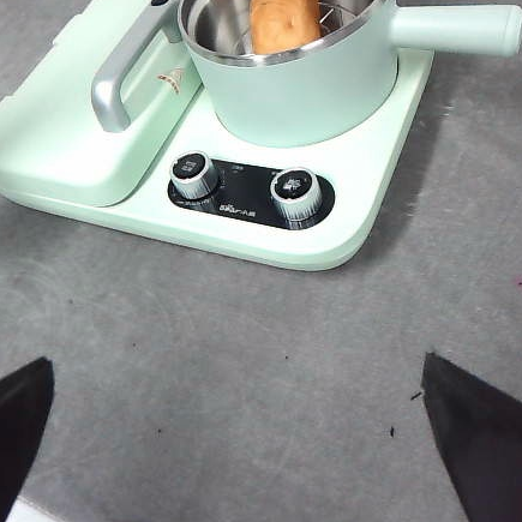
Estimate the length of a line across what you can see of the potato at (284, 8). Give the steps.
True size ≈ 5.1 cm
Edges: (250, 12), (319, 5)
Size in pixels = √((319 − 250)² + (12 − 5)²) = 69 px
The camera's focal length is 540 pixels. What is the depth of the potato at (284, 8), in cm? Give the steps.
Distance from the camera = focal length × true size ÷ size in pixels = 540 × 5.1 ÷ 69 = 39.9 cm
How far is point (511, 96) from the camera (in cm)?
45.5
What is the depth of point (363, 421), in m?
0.341
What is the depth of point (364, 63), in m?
0.371
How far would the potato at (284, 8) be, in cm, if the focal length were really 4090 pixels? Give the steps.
Distance from the camera = focal length × true size ÷ size in pixels = 4090 × 5.1 ÷ 69 = 302.3 cm
